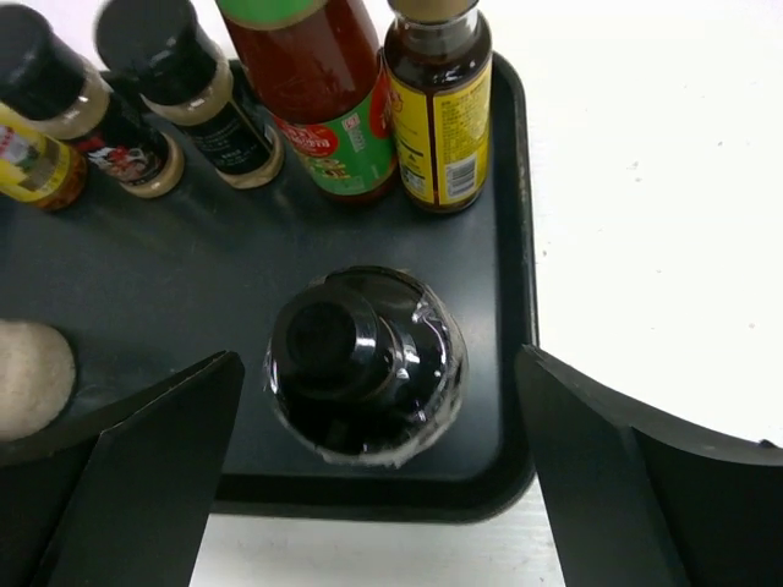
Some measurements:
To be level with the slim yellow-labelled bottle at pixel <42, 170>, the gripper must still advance 14.3cm.
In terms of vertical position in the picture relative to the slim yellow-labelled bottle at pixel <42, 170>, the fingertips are further down.
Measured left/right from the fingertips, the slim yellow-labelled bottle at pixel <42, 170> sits 18.8cm to the left.
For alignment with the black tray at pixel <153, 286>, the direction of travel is left.
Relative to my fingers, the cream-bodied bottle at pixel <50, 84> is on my left.
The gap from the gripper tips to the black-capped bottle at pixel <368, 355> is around 4.4cm.
